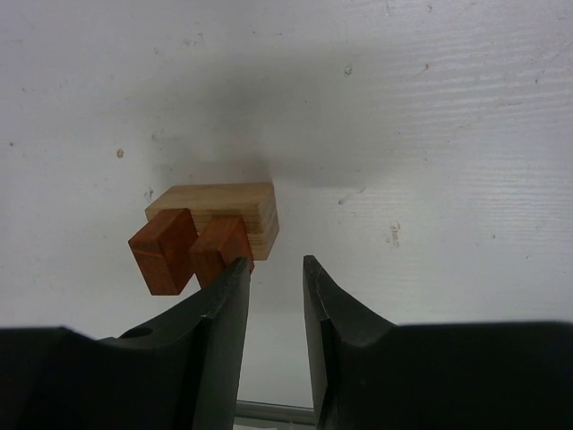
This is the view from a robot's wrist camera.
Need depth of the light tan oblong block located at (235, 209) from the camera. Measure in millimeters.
164 mm
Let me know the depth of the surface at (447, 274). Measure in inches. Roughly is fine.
8 in
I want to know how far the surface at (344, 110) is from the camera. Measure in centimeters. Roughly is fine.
16 cm
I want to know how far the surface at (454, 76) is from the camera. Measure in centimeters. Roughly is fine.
15 cm
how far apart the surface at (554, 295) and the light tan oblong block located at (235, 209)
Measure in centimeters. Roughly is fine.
17 cm
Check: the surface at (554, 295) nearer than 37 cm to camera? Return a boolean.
true
